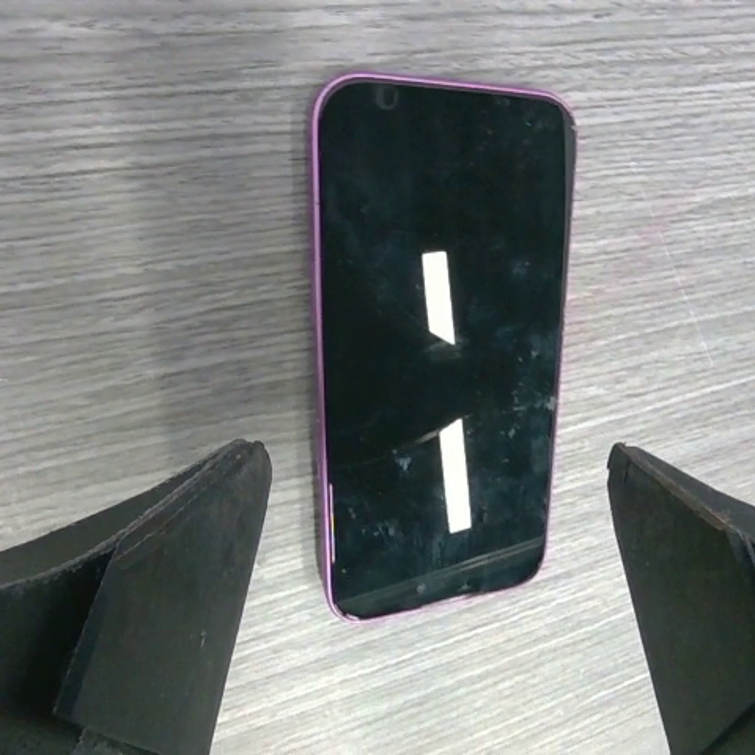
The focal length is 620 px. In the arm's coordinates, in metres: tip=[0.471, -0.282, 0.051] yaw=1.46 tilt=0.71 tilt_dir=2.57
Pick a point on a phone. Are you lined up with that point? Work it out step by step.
Phone: pixel (441, 180)
Where the gripper would land if lowered straight down: (408, 427)
Error right in the picture: about 0.009 m
Error up in the picture: about 0.064 m
Picture right, in the arm's axes = (cos(yaw), sin(yaw)) = (cos(1.46), sin(1.46)) = (0.111, 0.994)
Picture up, in the arm's axes = (-sin(yaw), cos(yaw)) = (-0.994, 0.111)
Move = error right * picture right + error up * picture up = 0.009 * (0.111, 0.994) + 0.064 * (-0.994, 0.111) = (-0.063, 0.016) m
New position = tip + move = (0.471, -0.282) + (-0.063, 0.016) = (0.408, -0.266) m
Distance to move = sqrt((-0.063)^2 + 0.016^2) = 0.065 m
Lined up (within 0.02 m)? 0.065 >= 0.02, so no
